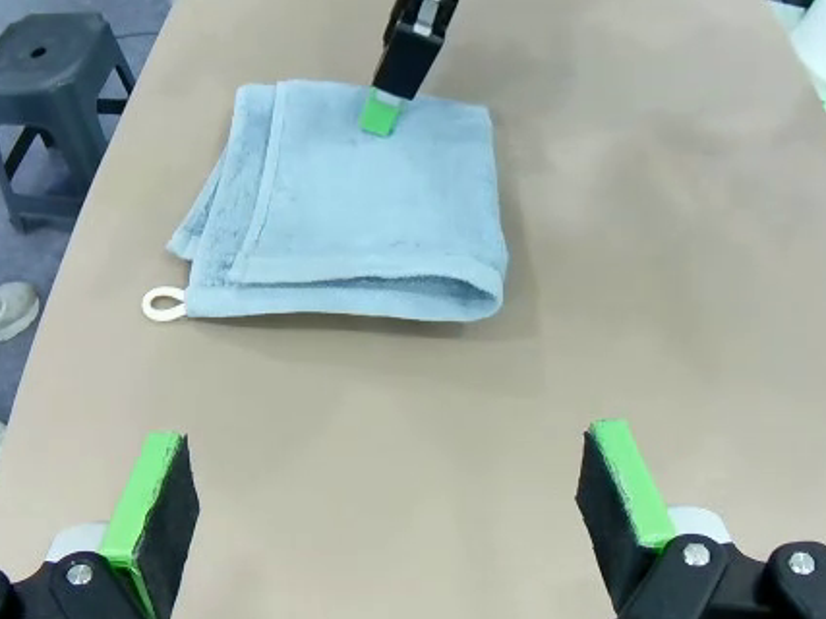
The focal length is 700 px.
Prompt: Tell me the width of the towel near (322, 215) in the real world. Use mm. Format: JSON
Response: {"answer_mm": 195}

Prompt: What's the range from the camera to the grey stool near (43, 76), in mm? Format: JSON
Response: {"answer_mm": 1224}

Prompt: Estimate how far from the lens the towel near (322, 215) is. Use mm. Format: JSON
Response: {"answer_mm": 444}

